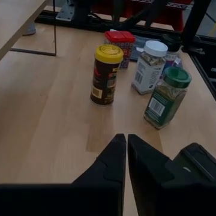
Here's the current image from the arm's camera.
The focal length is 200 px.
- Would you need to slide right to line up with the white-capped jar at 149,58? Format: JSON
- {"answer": true}
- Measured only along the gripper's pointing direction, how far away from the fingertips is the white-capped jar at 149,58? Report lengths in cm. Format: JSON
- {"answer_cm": 29.3}
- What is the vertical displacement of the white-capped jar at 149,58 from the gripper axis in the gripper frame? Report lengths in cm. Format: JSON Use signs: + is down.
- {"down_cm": -2.0}
